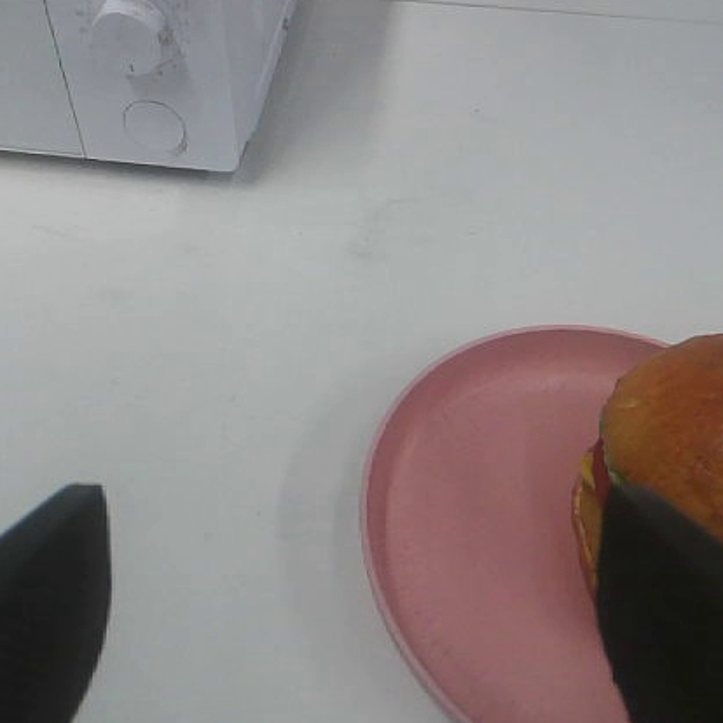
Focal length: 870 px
* **the microwave at 46,37 height off gripper centerline, wrist view:** Up: 0.045 m
* **the pink plate at 472,509 left-right relation to gripper:** Right
* **left or right from the jaws to the microwave at 46,37:** Left
* **the pink plate at 472,509 depth from viewpoint:** 0.388 m
* **gripper approach offset of the microwave at 46,37:** 0.392 m
